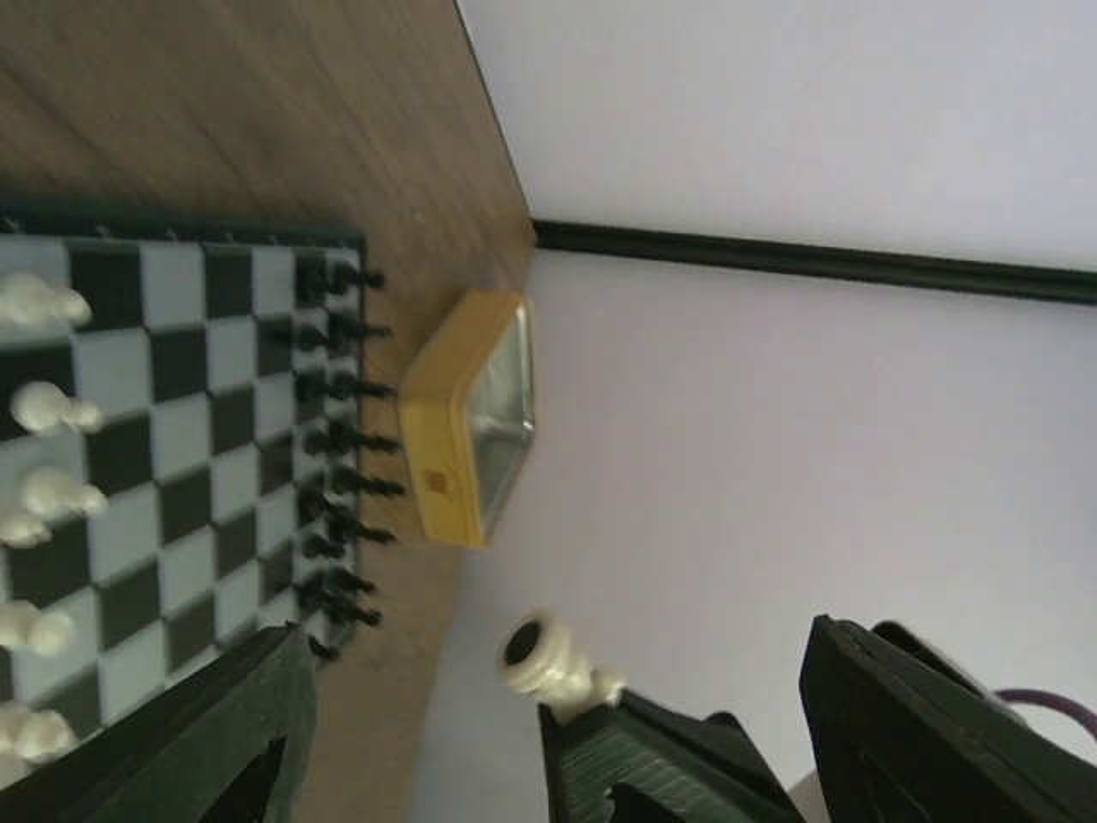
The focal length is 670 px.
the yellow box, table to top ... 5.7 cm
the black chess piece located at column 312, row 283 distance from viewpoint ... 35.6 cm
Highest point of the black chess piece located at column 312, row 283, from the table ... 2.3 cm
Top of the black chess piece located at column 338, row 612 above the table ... 3.9 cm
